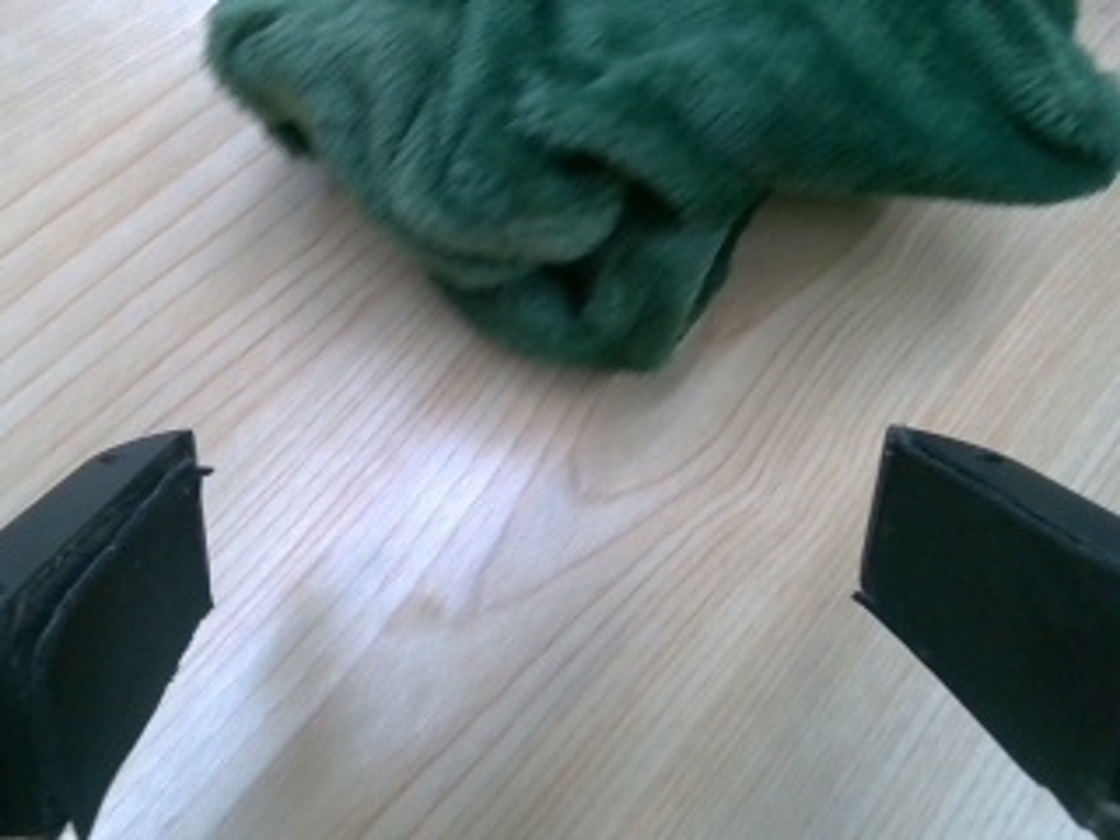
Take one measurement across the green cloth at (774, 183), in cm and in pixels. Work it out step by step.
Real span ≈ 12.3 cm
Opposite edges: (344, 183), (1104, 183)
Span in the image = 1104 − 344 = 760 px
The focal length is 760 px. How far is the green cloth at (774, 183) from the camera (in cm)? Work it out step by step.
Distance = focal length × real span / span in the image = 760 × 12.3 / 760 = 12.3 cm
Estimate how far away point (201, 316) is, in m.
0.153
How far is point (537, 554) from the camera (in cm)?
13.5
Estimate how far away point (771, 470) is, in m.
0.141
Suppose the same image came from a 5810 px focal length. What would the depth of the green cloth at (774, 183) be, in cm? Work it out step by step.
Distance = focal length × real span / span in the image = 5810 × 12.3 / 760 = 94.0 cm
